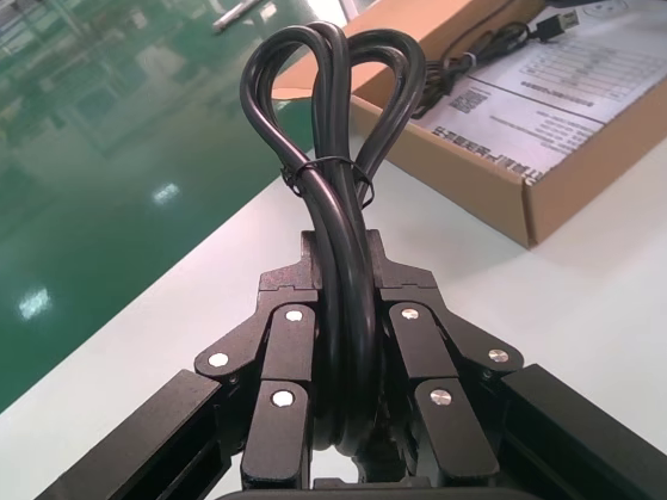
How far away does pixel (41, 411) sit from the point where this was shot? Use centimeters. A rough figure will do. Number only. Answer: 39
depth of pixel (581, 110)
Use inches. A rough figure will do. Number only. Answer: 14
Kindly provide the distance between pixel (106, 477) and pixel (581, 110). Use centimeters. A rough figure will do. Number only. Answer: 37
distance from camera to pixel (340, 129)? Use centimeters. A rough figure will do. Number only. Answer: 16
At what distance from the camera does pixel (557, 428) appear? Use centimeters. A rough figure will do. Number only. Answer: 9
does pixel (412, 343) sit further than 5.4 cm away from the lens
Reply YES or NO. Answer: YES
